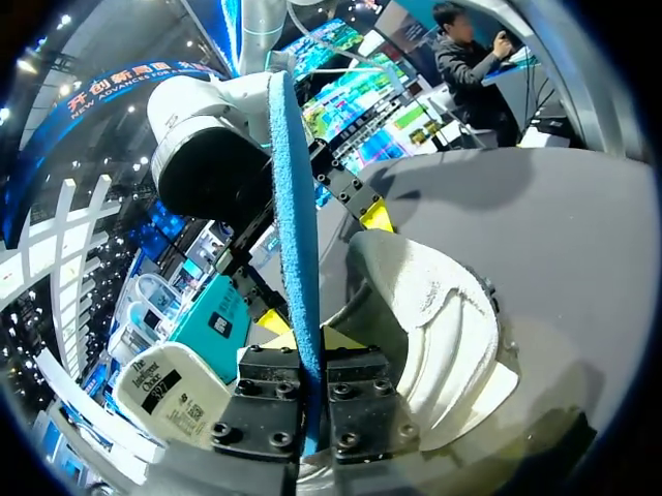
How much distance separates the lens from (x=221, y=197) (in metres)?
0.144

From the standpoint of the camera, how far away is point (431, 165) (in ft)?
1.252

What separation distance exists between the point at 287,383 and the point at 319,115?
8.031 feet

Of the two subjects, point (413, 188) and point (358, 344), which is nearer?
point (358, 344)

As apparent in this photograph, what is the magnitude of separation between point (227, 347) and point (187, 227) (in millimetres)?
6723

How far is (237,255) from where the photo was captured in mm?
171

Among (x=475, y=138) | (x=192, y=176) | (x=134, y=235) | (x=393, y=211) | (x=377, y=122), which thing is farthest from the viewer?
(x=134, y=235)

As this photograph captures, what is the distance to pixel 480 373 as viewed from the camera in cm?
6.2

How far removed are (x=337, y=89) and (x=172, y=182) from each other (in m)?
2.504

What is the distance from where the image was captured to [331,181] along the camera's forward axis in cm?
14.2

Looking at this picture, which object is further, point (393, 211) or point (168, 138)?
point (393, 211)

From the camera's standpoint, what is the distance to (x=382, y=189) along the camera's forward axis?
0.504 metres

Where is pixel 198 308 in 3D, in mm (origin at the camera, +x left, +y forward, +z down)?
(270, 404, 132)

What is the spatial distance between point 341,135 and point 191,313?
227.9 centimetres

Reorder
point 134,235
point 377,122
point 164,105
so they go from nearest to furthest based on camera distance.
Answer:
point 164,105 < point 377,122 < point 134,235

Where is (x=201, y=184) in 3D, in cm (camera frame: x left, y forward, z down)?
(7.8, 12.0, -4.0)

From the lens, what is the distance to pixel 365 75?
72.38 inches

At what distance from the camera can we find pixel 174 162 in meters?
0.094

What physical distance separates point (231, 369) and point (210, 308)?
0.154 metres

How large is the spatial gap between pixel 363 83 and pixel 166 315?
20.046 feet

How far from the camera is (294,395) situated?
62mm

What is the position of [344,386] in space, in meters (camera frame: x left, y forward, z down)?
(-0.007, 0.063, 0.048)

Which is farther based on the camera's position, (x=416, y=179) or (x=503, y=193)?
(x=416, y=179)
